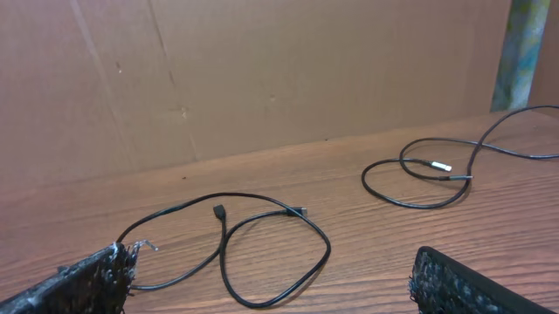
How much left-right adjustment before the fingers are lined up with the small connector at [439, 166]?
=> Something like 0.259 m right.
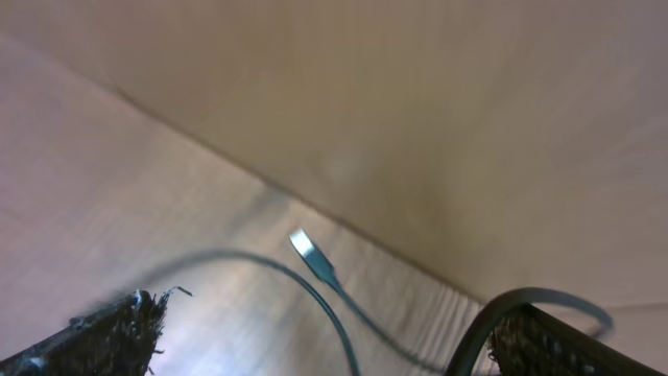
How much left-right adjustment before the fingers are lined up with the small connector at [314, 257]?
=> Something like 0.013 m left.
